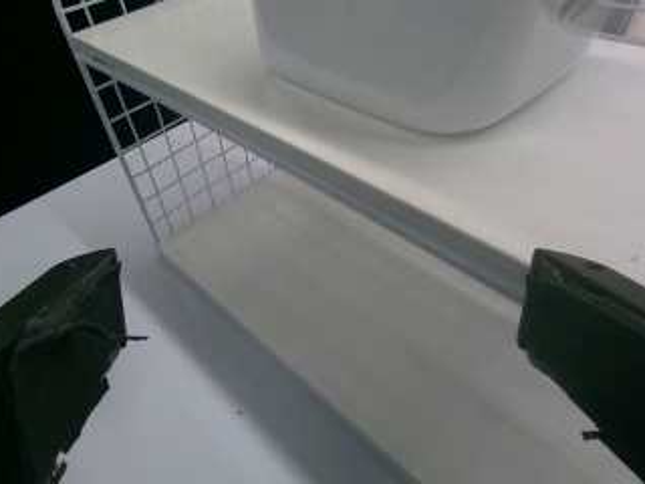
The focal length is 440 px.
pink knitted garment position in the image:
Not in view
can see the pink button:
No
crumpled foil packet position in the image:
Not in this picture
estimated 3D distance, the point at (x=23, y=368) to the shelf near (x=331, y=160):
0.114 metres
